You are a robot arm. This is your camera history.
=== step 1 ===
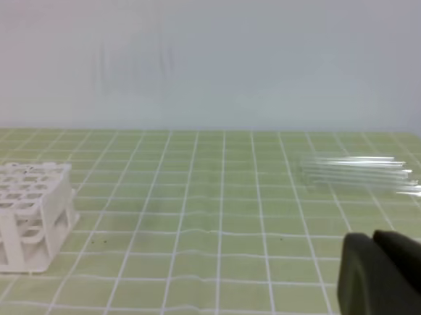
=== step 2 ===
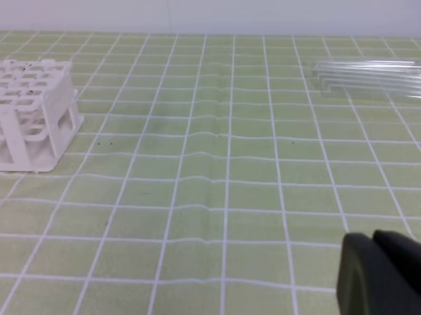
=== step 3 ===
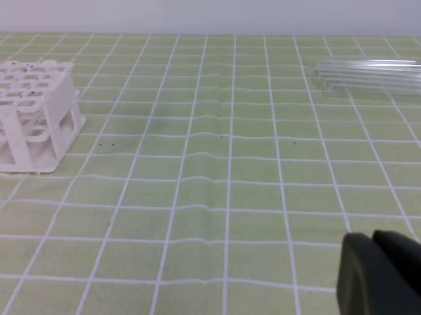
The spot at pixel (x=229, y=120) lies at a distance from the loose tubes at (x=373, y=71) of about 9.6 inches.
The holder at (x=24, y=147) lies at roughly 15.3 inches from the camera.
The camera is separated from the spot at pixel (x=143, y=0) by 28.9 inches.
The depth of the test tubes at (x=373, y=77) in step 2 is 23.4 inches.
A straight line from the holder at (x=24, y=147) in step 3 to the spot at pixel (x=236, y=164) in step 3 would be 7.5 inches long.
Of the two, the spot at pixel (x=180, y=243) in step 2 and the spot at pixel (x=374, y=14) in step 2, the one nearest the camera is the spot at pixel (x=180, y=243) in step 2.
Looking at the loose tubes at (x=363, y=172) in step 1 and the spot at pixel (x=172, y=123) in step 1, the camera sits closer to the loose tubes at (x=363, y=172) in step 1.
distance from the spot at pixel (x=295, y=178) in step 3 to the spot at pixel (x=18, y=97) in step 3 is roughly 10.1 inches
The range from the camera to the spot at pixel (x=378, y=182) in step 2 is 15.5 inches.
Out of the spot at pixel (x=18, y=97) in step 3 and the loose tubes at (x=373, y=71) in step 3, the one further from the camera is the loose tubes at (x=373, y=71) in step 3.
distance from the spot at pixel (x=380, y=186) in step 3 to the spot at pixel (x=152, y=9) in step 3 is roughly 20.0 inches
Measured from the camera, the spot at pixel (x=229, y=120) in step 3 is 19.2 inches away.
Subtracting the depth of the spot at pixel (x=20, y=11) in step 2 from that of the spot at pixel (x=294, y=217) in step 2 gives -15.9 inches.
